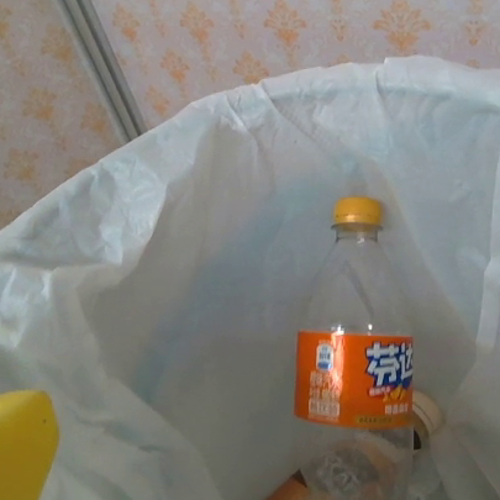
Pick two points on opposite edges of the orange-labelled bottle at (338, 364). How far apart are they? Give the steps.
Real size ~ 6.7 cm
Edge pixels: (296, 364), (412, 364)
Size in the image = 412 - 296 = 116 px
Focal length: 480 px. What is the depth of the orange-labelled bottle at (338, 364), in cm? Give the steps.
Depth = focal length * real size / size in the image = 480 * 6.7 / 116 = 27.7 cm
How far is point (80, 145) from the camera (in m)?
0.785
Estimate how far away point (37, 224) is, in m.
0.227
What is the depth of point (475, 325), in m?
0.283
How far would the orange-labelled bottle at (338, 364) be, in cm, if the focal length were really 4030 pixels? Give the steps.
Depth = focal length * real size / size in the image = 4030 * 6.7 / 116 = 232.8 cm
